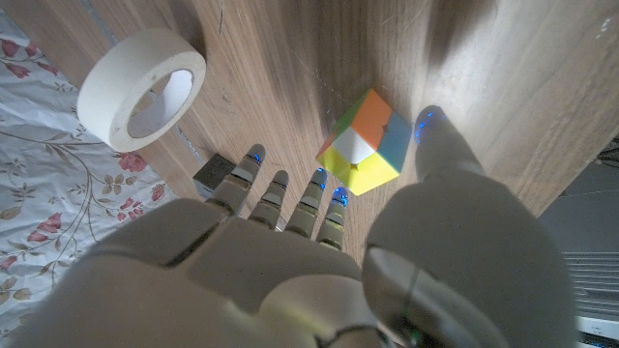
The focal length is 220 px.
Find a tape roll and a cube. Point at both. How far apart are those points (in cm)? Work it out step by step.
Tape roll: pixel (153, 54), depth: about 15.9 cm
Cube: pixel (362, 153), depth: about 15.0 cm
Difference in the image plane: about 16.6 cm
Depth difference = 15.9 - 15.0 = 0.9 cm
Straight-line distance = sqrt(difference in the image plane^2 + depth difference^2) = sqrt(16.6^2 + 0.9^2) = 16.6 cm
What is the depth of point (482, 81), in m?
0.135
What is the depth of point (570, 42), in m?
0.108
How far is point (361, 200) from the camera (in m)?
0.271
